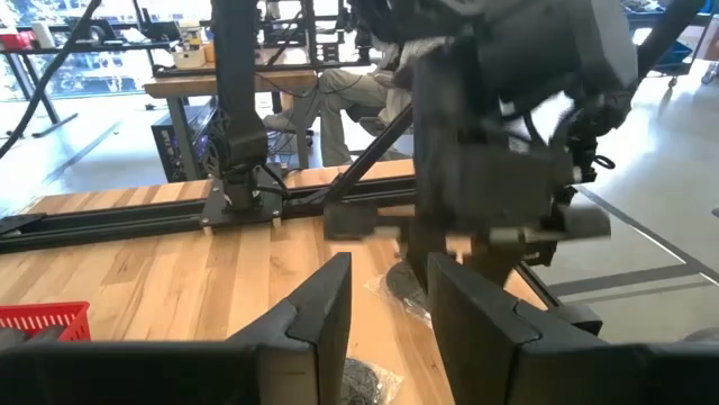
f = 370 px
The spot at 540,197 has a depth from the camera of 189 millimetres.
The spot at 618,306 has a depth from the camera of 1499 millimetres.
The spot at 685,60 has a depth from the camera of 3859 millimetres.
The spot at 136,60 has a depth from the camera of 3734 millimetres.
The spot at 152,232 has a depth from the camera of 565 millimetres.
